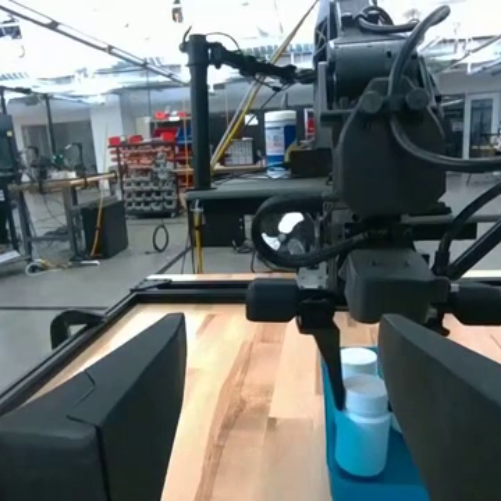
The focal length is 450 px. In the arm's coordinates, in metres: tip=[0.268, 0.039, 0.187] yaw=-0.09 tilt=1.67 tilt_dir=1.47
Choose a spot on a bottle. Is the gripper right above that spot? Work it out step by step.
Bottle: pixel (368, 404)
Going straight down, the gripper lands: below the picture
Offset right in the picture ≈ 0.070 m
Offset up in the picture ≈ 0.181 m
Picture right, in the arm's axes = (cos(yaw), sin(yaw)) = (cos(-0.09), sin(-0.09)) = (0.996, -0.090)
Picture up, in the arm's axes = (-sin(yaw), cos(yaw)) = (0.090, 0.996)
Move = offset right × picture right + offset up × picture up = 0.070 × (0.996, -0.090) + 0.181 × (0.090, 0.996) = (0.086, 0.174) m
Target = tip + move = (0.268, 0.039) + (0.086, 0.174) = (0.354, 0.213) m
Distance to move = √(0.086² + 0.174²) = 0.194 m
Lined up (within 0.02 m)? 0.194 ≥ 0.02, so no
